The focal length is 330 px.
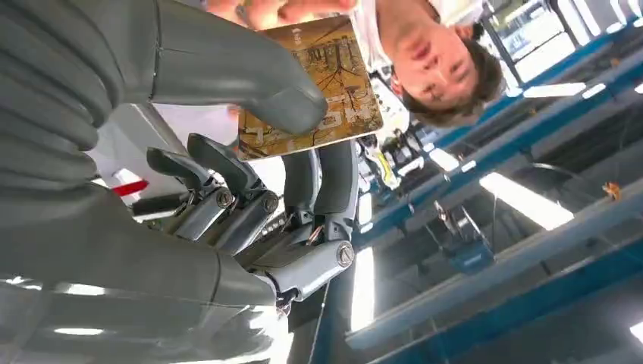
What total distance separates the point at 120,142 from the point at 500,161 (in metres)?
3.503

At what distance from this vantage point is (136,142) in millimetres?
1405

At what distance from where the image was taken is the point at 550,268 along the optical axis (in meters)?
2.258

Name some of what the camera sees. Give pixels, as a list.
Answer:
- card [334,84]

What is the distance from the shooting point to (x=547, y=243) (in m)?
2.120

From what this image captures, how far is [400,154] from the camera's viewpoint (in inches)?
83.77

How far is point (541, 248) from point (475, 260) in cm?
47.5

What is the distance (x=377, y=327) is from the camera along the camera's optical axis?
2.544 m

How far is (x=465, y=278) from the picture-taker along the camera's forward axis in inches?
89.58

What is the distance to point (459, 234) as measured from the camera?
2.085m

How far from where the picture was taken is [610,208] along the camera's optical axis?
198.9cm

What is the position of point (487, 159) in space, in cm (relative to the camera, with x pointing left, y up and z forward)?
(-178.4, 26.8, 351.4)

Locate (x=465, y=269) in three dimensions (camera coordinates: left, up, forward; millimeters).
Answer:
(-934, -553, 2120)
